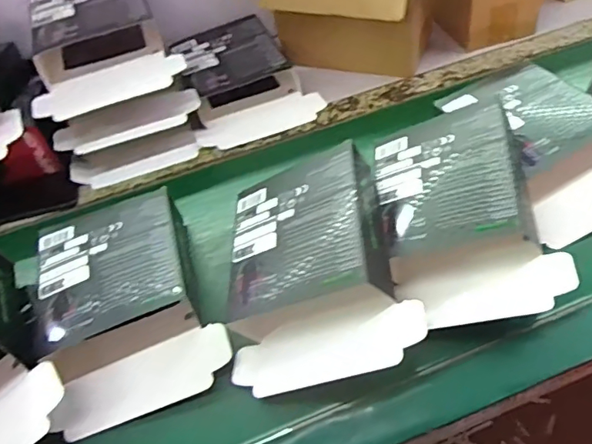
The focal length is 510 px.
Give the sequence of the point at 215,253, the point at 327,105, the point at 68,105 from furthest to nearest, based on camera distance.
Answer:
the point at 327,105 → the point at 68,105 → the point at 215,253

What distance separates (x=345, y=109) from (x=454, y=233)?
0.351 m

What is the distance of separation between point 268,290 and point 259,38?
507 millimetres

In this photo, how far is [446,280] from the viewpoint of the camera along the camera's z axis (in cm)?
53.1

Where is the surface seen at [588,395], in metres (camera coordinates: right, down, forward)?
(0.687, 0.406, 1.116)

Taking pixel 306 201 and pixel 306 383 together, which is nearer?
pixel 306 383

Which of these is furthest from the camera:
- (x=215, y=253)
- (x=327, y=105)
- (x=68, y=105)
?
(x=327, y=105)

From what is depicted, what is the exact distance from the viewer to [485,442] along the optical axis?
1.130 meters

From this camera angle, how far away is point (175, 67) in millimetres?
725

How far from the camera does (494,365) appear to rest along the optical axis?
0.491 meters

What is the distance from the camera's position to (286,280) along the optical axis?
0.512 meters

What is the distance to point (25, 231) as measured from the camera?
28.03 inches

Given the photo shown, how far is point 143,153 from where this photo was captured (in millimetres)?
767

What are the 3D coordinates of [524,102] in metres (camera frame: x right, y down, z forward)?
(0.297, -0.153, 0.650)

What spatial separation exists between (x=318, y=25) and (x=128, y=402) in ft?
2.106

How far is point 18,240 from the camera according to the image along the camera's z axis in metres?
0.704

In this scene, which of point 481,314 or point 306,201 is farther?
point 306,201

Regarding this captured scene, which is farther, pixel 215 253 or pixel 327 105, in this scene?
pixel 327 105

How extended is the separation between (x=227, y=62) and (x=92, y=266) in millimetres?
410

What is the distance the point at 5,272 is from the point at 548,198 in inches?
25.61

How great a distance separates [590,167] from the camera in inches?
24.58

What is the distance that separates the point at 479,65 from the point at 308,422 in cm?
63.7

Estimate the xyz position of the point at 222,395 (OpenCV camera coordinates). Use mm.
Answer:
(-73, 177, 512)
